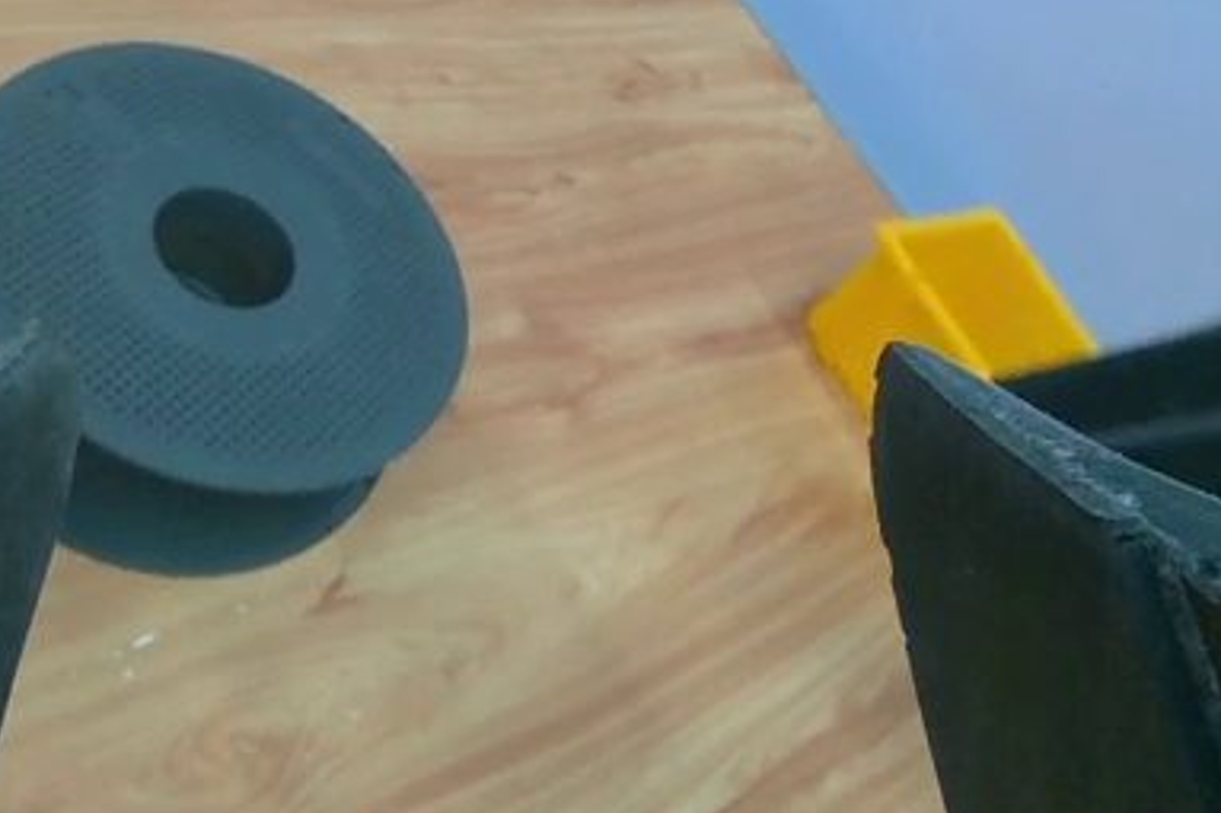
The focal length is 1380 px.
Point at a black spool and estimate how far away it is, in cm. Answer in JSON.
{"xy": [183, 221], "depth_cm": 51.4}
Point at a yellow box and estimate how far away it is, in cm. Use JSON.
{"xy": [932, 310], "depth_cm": 68.6}
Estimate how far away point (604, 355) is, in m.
0.666
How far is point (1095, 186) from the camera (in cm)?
87.3
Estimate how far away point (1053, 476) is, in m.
0.105
